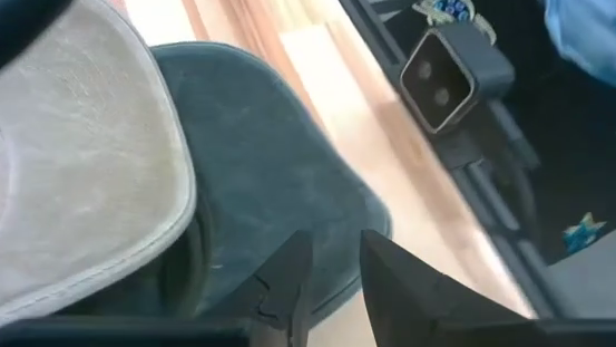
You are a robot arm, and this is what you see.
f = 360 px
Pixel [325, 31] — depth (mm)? Pixel [325, 31] sits about 252 mm away.
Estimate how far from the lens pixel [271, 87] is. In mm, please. 196 mm or so.
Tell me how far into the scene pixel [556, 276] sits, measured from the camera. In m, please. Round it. About 0.19 m.
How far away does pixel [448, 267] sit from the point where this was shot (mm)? Somewhere near 187 mm.
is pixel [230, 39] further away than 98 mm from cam yes
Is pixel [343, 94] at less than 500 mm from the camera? yes
